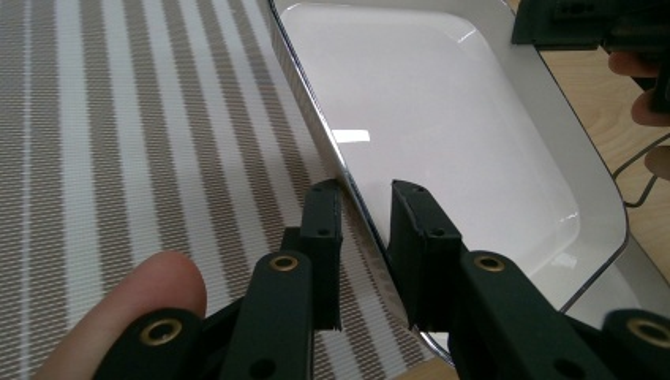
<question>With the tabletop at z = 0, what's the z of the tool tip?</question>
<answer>I'd estimate 6.7 centimetres.</answer>
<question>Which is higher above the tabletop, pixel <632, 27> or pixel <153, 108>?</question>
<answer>Pixel <632, 27> is higher.</answer>
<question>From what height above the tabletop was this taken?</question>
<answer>It's 15.7 centimetres up.</answer>
